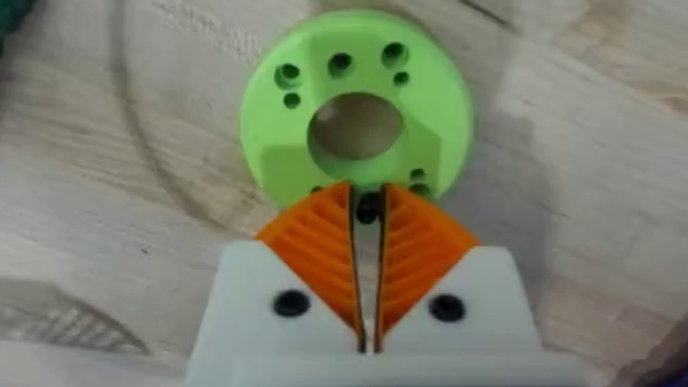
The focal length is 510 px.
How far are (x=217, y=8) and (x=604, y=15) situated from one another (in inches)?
5.63

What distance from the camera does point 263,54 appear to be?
0.193 metres

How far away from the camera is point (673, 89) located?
19.6cm

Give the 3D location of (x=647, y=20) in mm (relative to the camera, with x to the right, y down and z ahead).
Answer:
(113, -65, 182)

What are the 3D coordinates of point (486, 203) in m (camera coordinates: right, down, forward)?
(0.064, 0.005, 0.226)

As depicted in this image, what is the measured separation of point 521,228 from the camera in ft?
0.763

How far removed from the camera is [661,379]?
28.3 cm

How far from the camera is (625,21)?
0.183 meters

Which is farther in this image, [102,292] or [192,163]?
[102,292]

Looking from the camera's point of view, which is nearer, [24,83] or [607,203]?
[24,83]

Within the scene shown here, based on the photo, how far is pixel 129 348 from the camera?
0.916 feet

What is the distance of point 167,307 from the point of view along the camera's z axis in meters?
0.263

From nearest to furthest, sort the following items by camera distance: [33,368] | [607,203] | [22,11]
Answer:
[22,11]
[607,203]
[33,368]

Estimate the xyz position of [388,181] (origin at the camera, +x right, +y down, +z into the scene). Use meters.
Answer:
(0.018, -0.005, 0.203)

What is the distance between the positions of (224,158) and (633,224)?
18.7 cm

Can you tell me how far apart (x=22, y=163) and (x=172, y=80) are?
8.0cm

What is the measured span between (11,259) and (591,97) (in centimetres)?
27.2

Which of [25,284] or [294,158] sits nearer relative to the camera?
[294,158]

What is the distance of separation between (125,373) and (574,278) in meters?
0.245

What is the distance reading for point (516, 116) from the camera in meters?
0.204

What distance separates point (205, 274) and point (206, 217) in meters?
0.034

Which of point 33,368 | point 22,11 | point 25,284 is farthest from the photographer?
point 33,368

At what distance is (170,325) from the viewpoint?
0.884ft
